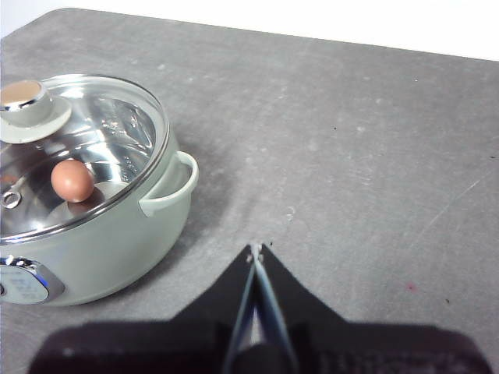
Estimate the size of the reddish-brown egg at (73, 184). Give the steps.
Actual span ≈ 4.8 cm
Edge pixels: (58, 164), (85, 199)
Apparent span = √((85 − 58)² + (199 − 164)²) = 44 px
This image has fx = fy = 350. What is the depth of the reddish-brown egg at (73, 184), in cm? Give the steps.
Distance = focal length × actual span / apparent span = 350 × 4.8 / 44 = 38.2 cm
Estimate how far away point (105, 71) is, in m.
0.70
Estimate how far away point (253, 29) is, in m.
0.80
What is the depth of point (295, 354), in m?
0.07
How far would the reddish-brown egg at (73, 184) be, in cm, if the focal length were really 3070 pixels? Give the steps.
Distance = focal length × actual span / apparent span = 3070 × 4.8 / 44 = 334.9 cm
